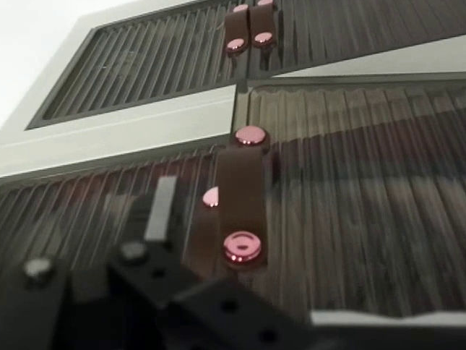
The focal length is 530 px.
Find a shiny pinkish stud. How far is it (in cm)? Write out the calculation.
Location: (240, 243)
Opposite edges: (224, 247), (261, 247)
Apparent size = 261 - 224 = 37 px
Real size ≈ 1.9 cm
Distance = focal length · real size / apparent size = 530 · 1.9 / 37 = 27.2 cm
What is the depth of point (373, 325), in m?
0.10
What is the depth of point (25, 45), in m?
0.69
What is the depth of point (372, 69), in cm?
37.2
